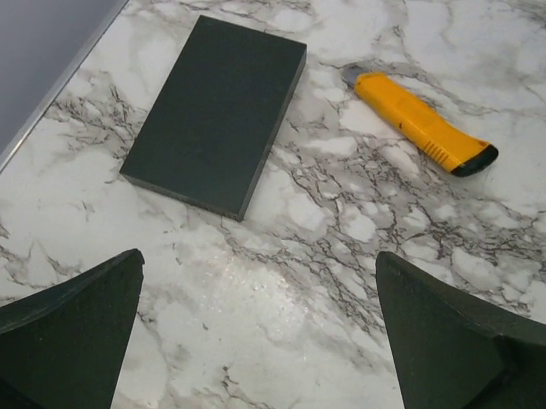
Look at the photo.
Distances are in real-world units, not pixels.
- Can you estimate how far the spot at pixel (8, 311) is from the spot at pixel (68, 26)?
- 38.5 cm
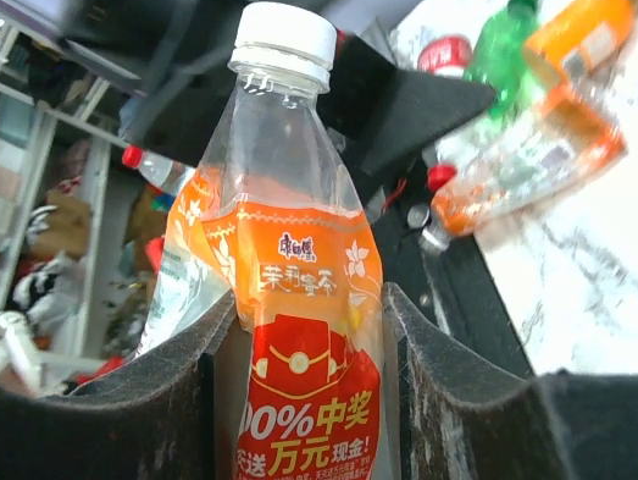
- Can you estimate how far the spot at pixel (160, 105) is from the spot at pixel (273, 340)?
- 13.1 cm
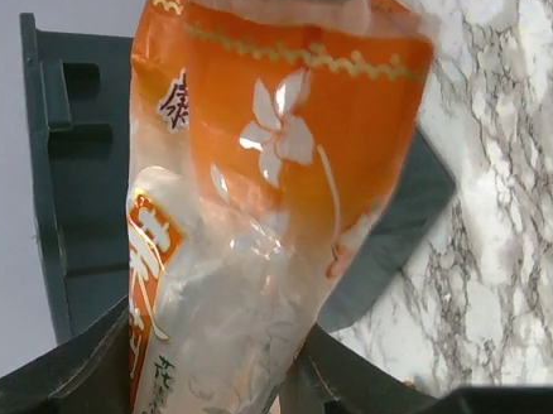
- Can you estimate how far the spot at pixel (15, 225) is from the spot at pixel (91, 302)?
- 37.6 cm
